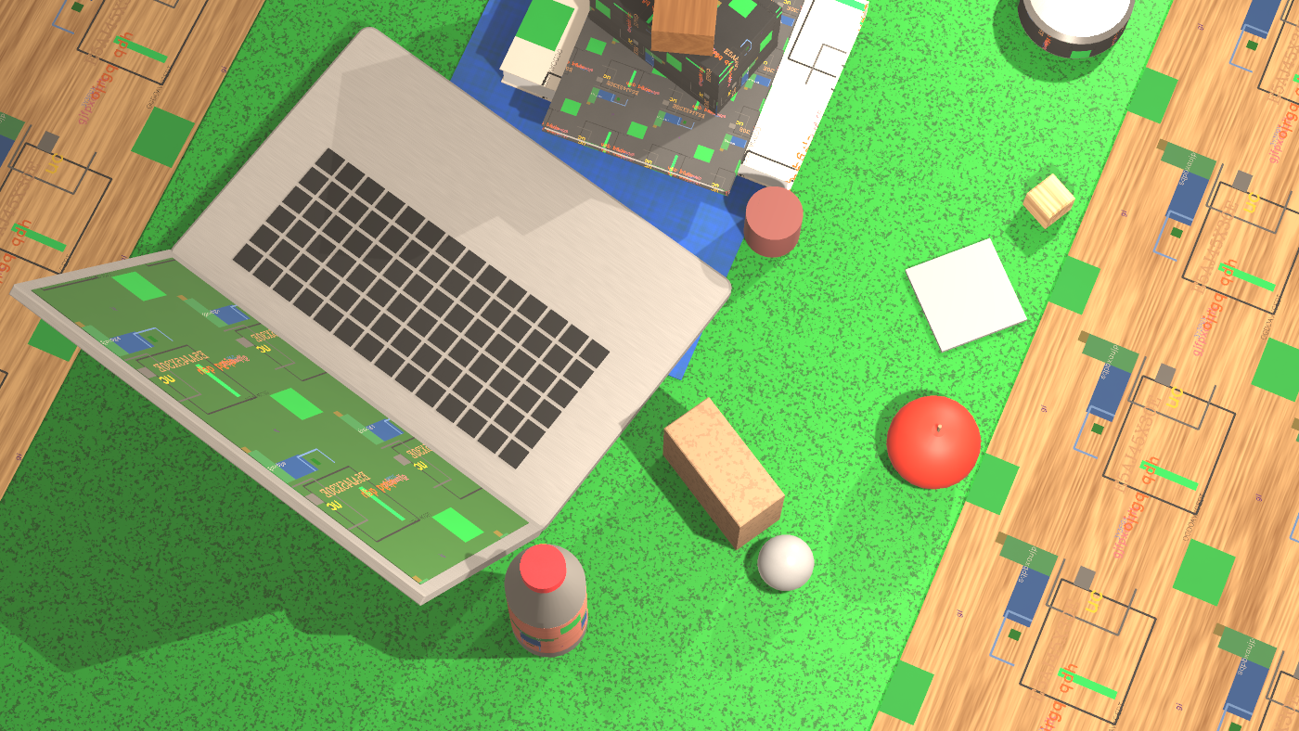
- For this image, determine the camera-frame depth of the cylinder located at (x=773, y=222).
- 6.4 feet.
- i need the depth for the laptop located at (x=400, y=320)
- 6.4 feet.
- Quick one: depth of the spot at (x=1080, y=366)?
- 9.1 feet.
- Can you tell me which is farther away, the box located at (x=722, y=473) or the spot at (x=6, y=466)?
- The spot at (x=6, y=466).
